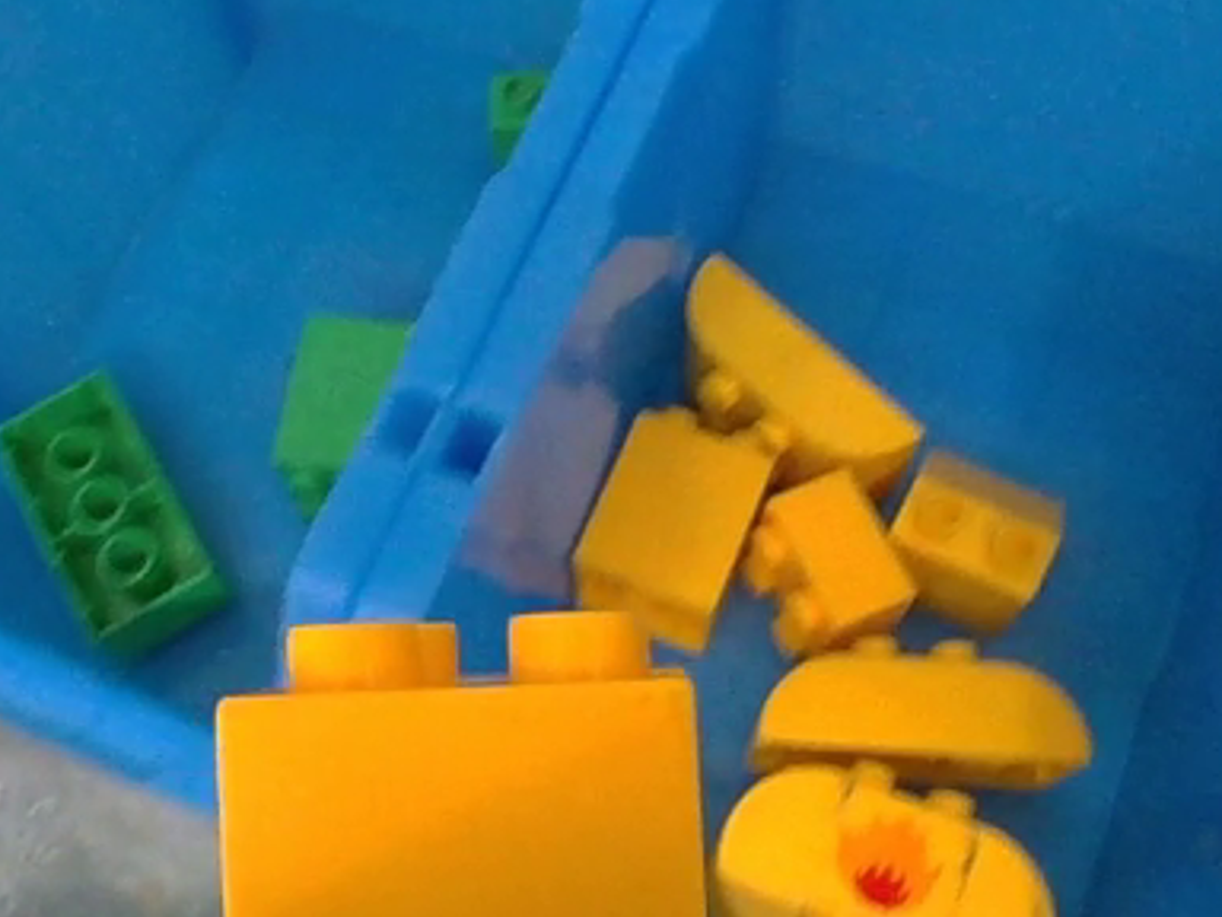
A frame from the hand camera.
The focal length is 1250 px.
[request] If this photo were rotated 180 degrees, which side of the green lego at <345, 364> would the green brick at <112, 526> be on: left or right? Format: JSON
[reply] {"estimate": "right"}
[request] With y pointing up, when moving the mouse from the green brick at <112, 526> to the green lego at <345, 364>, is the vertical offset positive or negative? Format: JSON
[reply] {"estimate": "positive"}
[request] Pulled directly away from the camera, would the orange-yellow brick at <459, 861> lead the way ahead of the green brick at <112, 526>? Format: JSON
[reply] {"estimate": "no"}
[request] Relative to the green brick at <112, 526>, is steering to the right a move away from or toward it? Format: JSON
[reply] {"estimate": "away from"}
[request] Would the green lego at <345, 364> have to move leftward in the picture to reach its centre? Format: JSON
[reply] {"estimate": "no"}
